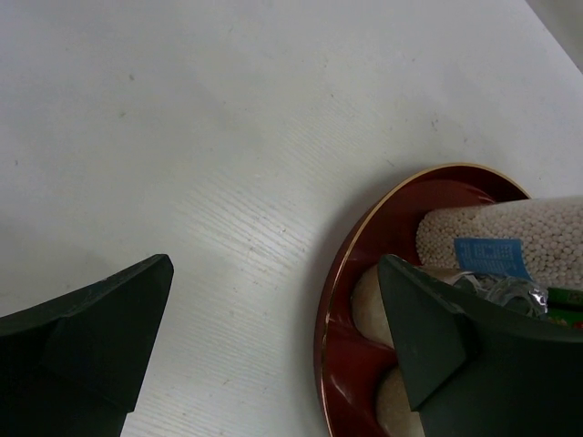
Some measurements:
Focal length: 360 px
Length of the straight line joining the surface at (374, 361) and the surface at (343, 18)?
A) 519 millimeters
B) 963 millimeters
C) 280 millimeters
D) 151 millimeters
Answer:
C
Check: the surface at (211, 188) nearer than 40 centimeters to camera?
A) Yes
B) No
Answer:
A
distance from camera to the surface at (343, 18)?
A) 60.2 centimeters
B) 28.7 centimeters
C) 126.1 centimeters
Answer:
B
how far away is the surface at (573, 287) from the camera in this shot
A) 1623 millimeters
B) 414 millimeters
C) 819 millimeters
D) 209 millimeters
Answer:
D
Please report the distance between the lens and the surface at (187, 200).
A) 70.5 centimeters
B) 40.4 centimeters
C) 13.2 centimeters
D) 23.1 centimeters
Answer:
D
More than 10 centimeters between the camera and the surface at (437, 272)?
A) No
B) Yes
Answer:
B
